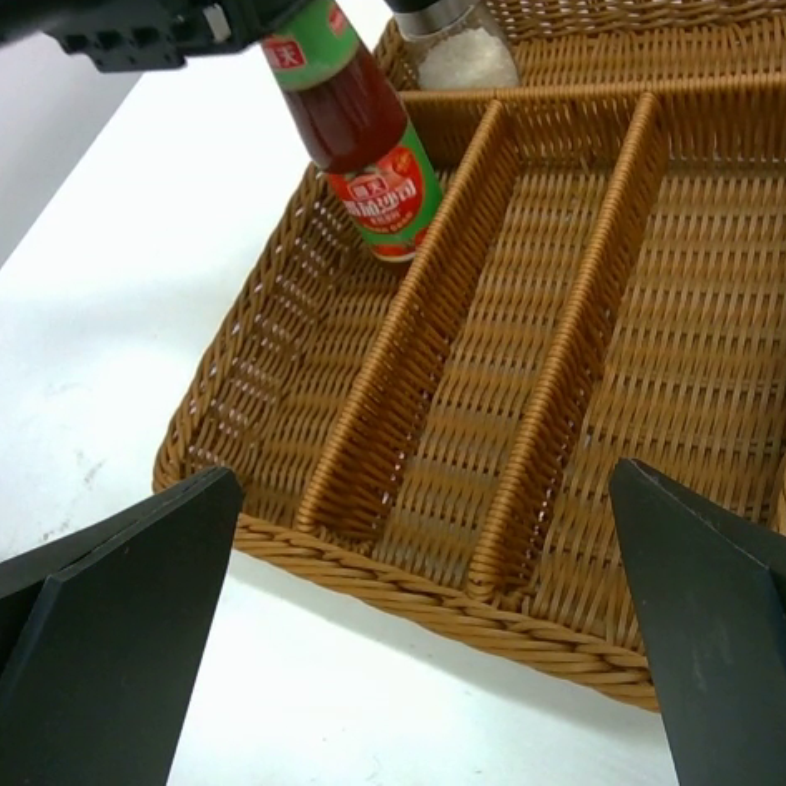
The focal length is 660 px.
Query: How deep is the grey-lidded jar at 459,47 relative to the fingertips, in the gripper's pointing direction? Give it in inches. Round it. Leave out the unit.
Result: 12
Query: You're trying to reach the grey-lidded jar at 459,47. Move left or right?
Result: right
